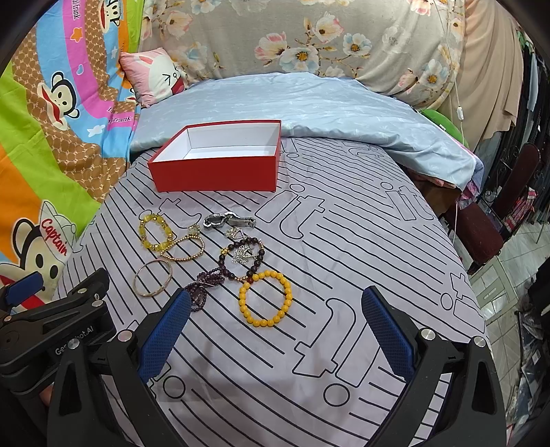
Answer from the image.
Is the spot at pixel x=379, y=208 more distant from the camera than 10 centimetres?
Yes
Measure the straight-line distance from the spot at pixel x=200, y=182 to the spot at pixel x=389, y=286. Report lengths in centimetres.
32.8 centimetres
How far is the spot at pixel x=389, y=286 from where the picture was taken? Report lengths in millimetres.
226 millimetres
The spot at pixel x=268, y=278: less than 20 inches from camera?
Yes
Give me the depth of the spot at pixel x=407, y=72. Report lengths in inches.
32.1 inches
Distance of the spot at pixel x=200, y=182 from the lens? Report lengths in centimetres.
34.5 centimetres
